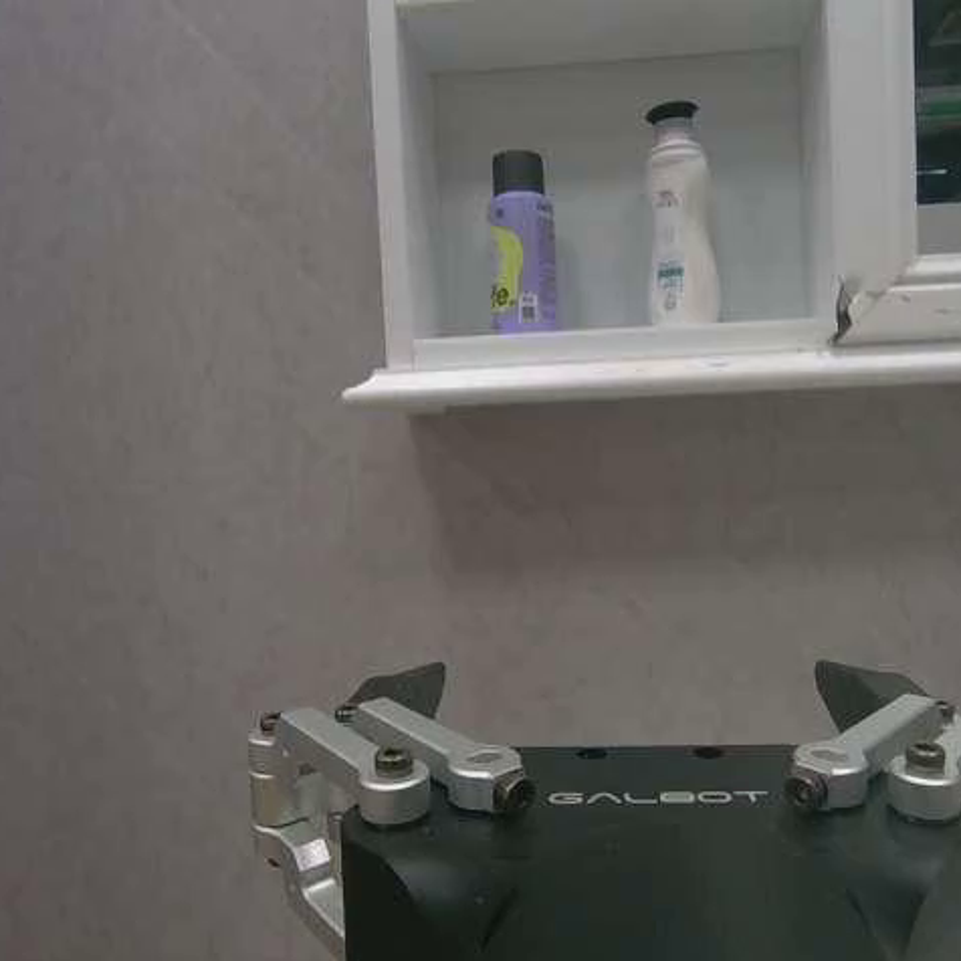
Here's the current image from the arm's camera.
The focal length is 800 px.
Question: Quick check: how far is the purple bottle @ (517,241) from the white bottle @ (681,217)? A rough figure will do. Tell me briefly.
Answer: That's roughly 4 in.

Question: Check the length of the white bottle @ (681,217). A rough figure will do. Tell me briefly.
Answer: About 6 in.

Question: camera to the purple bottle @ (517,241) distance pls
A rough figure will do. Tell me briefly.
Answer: The purple bottle @ (517,241) sits about 20 in away.

